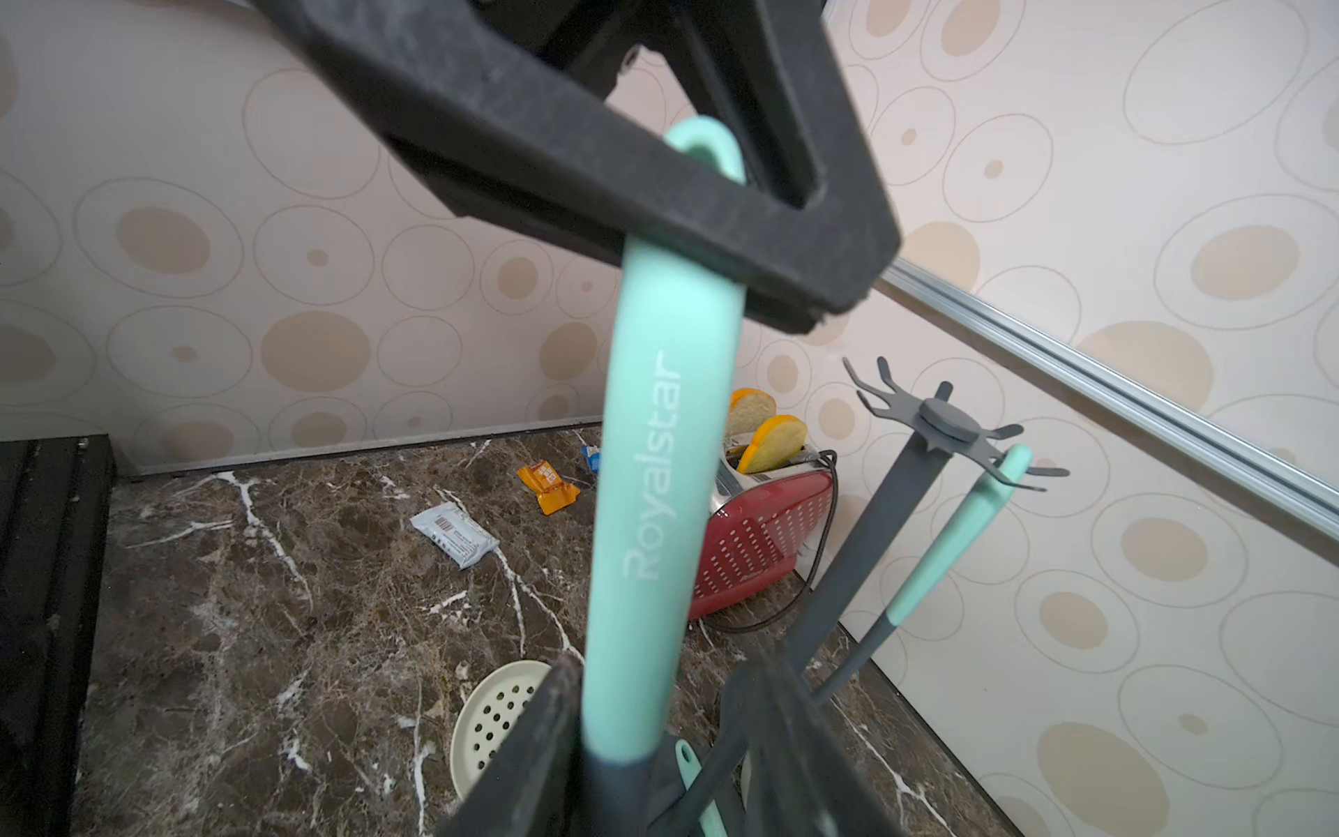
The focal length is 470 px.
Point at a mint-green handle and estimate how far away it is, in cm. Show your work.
Position in the image: (681, 306)
Edge pixels: (619, 763), (686, 259)
Span in the image = √((686 − 619)² + (763 − 259)²) = 508 px
Real span ≈ 7.6 cm
Depth = focal length × real span ÷ span in the image = 470 × 7.6 ÷ 508 = 7.0 cm
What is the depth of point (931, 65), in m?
0.562
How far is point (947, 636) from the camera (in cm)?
60.6
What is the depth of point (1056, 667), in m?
0.525
